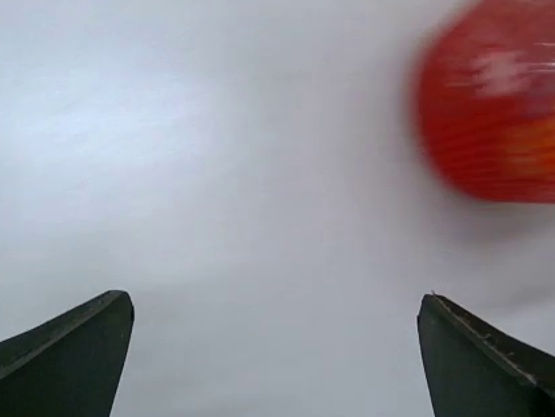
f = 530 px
Looking through the camera, the surface at column 175, row 130 is about 409 mm away.
Going straight from the surface at column 30, row 88 to the surface at column 58, row 72 covers 23 mm.
The camera sees the surface at column 30, row 88 at a depth of 377 mm.
The estimated depth of the surface at column 423, row 99 from the camera is 472 mm.
Seen from the camera, the surface at column 58, row 72 lies at a depth of 385 mm.
Relative to the camera, the surface at column 436, row 4 sits at a depth of 505 mm.
